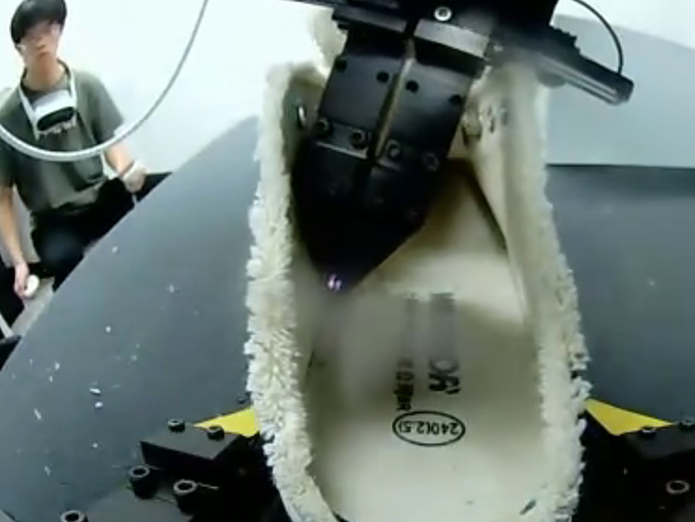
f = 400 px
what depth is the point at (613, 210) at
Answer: roughly 23.2 cm
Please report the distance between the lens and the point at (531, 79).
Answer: roughly 9.8 cm
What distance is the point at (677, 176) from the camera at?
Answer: roughly 28.6 cm
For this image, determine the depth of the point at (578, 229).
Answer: roughly 21.4 cm
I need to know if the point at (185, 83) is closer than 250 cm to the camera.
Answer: yes
